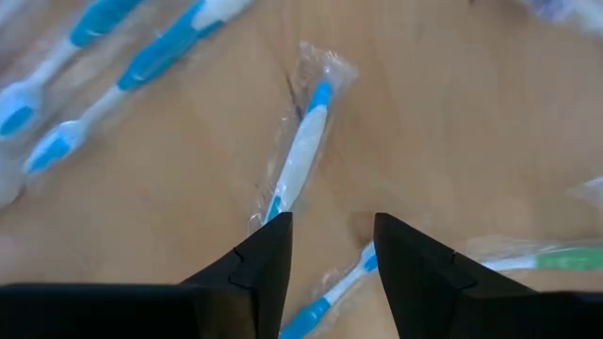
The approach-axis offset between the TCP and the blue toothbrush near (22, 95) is 5.5cm.
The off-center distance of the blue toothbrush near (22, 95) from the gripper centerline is 14.8cm left.
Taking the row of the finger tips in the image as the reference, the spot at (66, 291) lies below it.
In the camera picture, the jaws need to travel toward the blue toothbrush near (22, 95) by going up.
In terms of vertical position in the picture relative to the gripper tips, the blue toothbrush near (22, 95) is further up.
